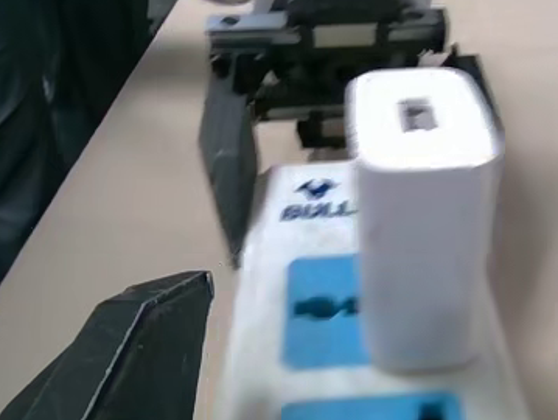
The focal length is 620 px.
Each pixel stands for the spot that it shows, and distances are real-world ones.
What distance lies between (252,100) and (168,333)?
0.125 metres

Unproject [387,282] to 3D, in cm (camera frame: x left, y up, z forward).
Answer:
(-1.8, -1.2, 10.2)

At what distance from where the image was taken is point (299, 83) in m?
0.198

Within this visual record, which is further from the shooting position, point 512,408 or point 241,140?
point 241,140

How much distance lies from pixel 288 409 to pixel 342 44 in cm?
11.8

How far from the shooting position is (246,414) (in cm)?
11.1

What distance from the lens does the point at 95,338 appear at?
0.238 ft

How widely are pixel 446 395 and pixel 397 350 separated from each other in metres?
0.012

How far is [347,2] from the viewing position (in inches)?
7.21

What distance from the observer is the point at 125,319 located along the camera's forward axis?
7.6 centimetres

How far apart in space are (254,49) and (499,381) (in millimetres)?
124

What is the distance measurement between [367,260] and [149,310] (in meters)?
0.038

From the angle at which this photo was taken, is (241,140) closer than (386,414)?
No

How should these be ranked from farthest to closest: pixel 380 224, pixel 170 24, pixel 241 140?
pixel 170 24, pixel 241 140, pixel 380 224

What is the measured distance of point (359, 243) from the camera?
0.102 metres

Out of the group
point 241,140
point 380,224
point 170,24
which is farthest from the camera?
point 170,24

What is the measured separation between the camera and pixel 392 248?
3.87 inches

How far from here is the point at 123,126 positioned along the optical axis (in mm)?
296

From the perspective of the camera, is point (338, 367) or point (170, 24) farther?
point (170, 24)

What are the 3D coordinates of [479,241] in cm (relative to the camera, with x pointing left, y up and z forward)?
(-3.2, -0.5, 9.6)

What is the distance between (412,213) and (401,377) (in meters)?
0.034

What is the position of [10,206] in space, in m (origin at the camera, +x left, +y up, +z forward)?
(0.379, 0.005, 0.915)

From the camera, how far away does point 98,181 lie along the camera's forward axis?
25.6 centimetres
